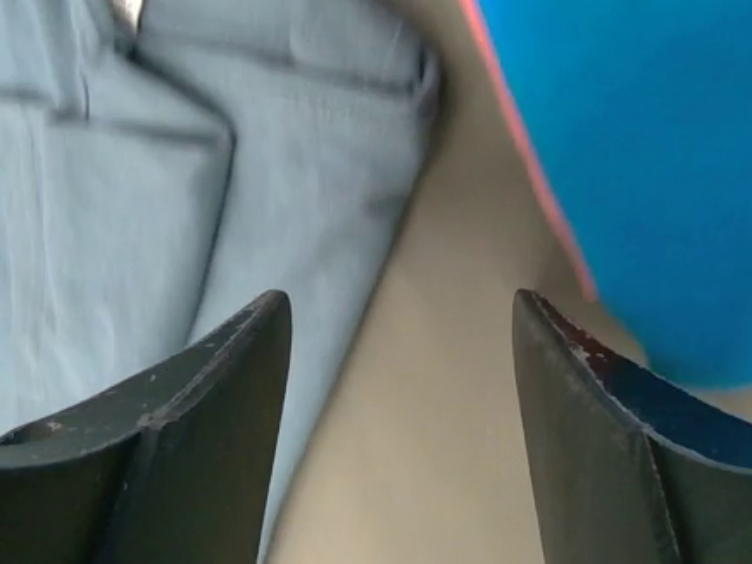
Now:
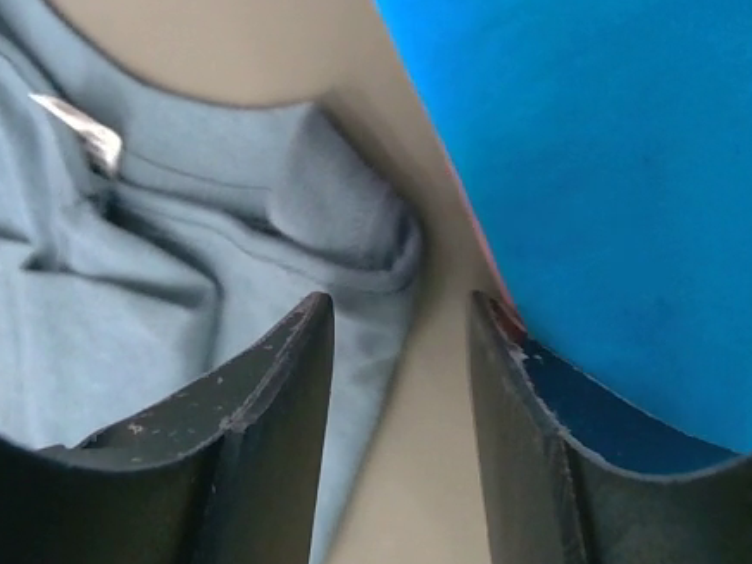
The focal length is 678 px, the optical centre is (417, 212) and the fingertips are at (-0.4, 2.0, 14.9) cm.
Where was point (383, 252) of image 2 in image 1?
[402, 79]
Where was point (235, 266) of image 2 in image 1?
[251, 105]
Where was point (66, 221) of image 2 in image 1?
[89, 71]
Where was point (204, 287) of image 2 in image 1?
[218, 132]
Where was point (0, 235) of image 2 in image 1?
[25, 96]
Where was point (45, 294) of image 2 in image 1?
[66, 145]
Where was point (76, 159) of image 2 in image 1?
[100, 11]
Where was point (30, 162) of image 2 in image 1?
[55, 19]
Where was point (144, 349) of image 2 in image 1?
[158, 195]
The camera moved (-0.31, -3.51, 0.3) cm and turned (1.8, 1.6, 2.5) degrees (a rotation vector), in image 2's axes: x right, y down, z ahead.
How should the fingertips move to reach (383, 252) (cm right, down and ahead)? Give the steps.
Same point in image 1: (402, 79)
Lens distortion: small
Without the rotation = (402, 79) rotated by (-1.8, -1.6, -2.5) degrees = (378, 102)
Parallax in y = 102 − 252 = -150 px
Pixels from centre = 102 − 212 = -110 px
Depth = (focal length × move down − pixels from centre × move ahead) ÷ parallax = (678 × (-3.51) − (-110) × 0.3) ÷ (-150) = (-2379.78 − (-33)) ÷ (-150) = -2346.78 ÷ (-150) = 15.6 cm
Right of the camera = (x − centre x) × depth ÷ focal length = (383 − 417) × 15.6 ÷ 678 = -0.8 cm
Down from the camera = (y − centre y) × depth ÷ focal length = (252 − 212) × 15.6 ÷ 678 = 0.9 cm
From the fingertips = (right, down, depth) − fingertips = (-0.8, 0.9, 15.6) − (-0.4, 2.0, 14.9) = (-0.4, -1.1, 0.7) cm
Would the fingertips close on that exact spot? maybe
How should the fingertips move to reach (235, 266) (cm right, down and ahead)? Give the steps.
Same point in image 1: (251, 105)
Lens distortion: small
Without the rotation = (251, 105) rotated by (-1.8, -1.6, -2.5) degrees = (227, 134)
Parallax in y = 134 − 266 = -132 px
Pixels from centre = 134 − 212 = -78 px
Depth = (focal length × move down − pixels from centre × move ahead) ÷ parallax = (678 × (-3.51) − (-78) × 0.3) ÷ (-132) = (-2379.78 − (-23.4)) ÷ (-132) = -2356.38 ÷ (-132) = 17.9 cm
Right of the camera = (x − centre x) × depth ÷ focal length = (235 − 417) × 17.9 ÷ 678 = -4.8 cm
Down from the camera = (y − centre y) × depth ÷ focal length = (266 − 212) × 17.9 ÷ 678 = 1.4 cm
From the fingertips = (right, down, depth) − fingertips = (-4.8, 1.4, 17.9) − (-0.4, 2.0, 14.9) = (-4.4, -0.6, 3.0) cm
Would the fingertips close on that exact spot? no
